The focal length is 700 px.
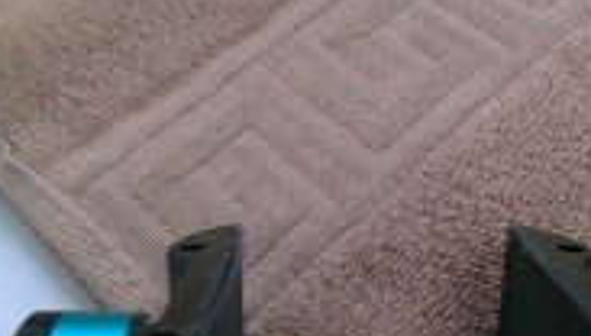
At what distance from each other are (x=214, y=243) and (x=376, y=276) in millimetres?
25

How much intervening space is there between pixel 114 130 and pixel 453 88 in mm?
61

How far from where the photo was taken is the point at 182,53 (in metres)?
0.14

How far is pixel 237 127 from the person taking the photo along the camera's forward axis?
4.90 inches

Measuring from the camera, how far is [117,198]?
11.3 centimetres

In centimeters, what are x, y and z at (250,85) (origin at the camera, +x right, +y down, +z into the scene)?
(-0.8, -1.5, 13.2)

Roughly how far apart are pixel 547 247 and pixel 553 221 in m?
0.02

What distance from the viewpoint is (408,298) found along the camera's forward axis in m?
0.10

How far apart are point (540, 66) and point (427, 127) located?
29 mm

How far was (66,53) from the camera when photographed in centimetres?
13.6

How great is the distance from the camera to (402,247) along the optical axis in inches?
4.12

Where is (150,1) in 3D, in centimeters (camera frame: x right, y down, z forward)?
(-2.9, -3.3, 14.8)

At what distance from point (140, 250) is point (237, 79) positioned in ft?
0.14

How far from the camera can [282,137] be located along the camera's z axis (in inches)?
4.83

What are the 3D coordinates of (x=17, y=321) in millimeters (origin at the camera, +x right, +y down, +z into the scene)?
(-47, 26, 117)

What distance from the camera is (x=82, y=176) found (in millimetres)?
116

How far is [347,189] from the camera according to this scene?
11.4cm
